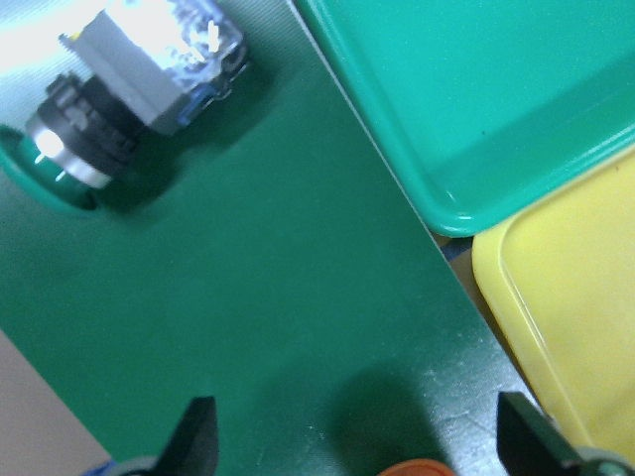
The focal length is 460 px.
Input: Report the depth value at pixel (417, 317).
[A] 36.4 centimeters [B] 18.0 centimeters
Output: [B] 18.0 centimeters
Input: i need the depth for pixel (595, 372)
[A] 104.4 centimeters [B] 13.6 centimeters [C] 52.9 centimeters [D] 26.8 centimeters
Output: [D] 26.8 centimeters
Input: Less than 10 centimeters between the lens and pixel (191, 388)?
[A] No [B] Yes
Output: [A] No
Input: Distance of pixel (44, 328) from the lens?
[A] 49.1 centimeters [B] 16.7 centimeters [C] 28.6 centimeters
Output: [B] 16.7 centimeters
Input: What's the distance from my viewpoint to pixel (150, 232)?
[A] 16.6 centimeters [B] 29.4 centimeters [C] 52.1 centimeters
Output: [A] 16.6 centimeters
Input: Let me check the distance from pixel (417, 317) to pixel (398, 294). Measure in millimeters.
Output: 13 millimeters.
